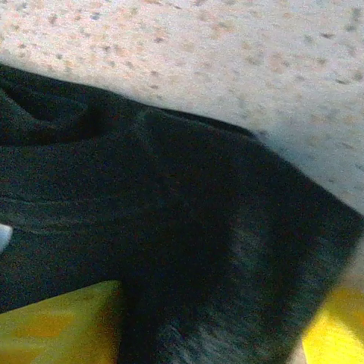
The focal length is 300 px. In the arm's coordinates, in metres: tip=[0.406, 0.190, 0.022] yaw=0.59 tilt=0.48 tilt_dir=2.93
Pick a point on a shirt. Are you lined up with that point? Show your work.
Shirt: at (152, 197)
Spot straight below the gripper: (210, 295)
Offset right in the image ≈ -0.018 m
Offset up in the image ≈ 0.031 m
Image right, in the arm's axes = (cos(yaw), sin(yaw)) = (cos(0.59), sin(0.59)) = (0.831, 0.556)
Image up, in the arm's axes = (-sin(yaw), cos(yaw)) = (-0.556, 0.831)
Move = offset right × image right + offset up × image up = -0.018 × (0.831, 0.556) + 0.031 × (-0.556, 0.831) = (-0.032, 0.016) m
New position = tip + move = (0.406, 0.190) + (-0.032, 0.016) = (0.374, 0.206) m
Length of the move = √((-0.032)² + 0.016²) = 0.036 m
Lined up (within 0.02 m)? 0.036 ≥ 0.02, so no
